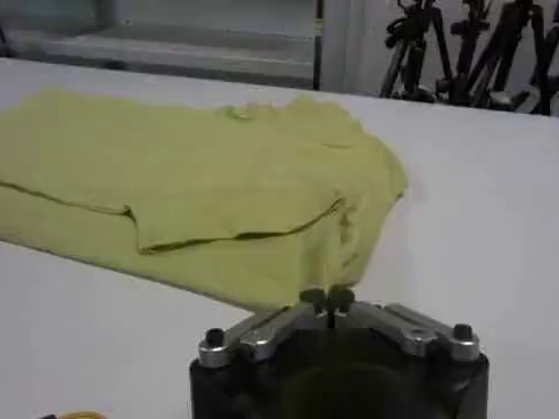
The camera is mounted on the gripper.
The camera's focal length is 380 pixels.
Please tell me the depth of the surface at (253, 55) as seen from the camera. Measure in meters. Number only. 1.163
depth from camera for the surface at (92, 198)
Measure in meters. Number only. 0.344
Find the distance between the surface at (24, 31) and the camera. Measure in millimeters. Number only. 1253
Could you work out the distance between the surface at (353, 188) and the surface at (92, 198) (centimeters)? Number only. 23.3
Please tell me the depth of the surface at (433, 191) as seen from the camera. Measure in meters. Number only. 0.356
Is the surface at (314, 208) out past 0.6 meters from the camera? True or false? False.
